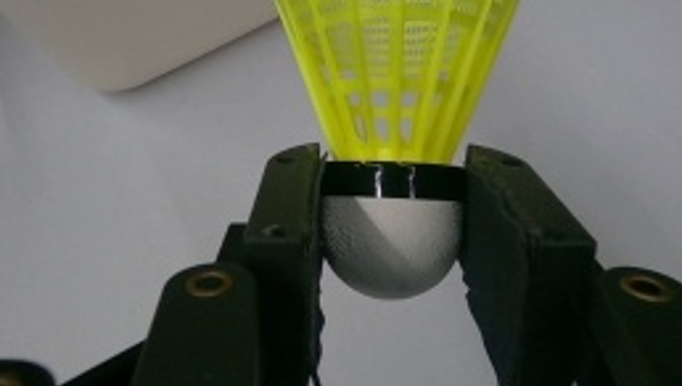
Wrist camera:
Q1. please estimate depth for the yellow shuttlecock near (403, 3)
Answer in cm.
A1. 7.7 centimetres

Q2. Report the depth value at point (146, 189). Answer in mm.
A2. 270 millimetres

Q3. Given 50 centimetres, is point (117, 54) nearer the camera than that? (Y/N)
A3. Y

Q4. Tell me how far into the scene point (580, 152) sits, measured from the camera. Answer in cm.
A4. 25.2 centimetres

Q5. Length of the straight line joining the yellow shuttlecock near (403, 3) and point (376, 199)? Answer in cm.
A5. 2.9 centimetres

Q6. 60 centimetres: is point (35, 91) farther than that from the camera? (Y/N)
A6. N

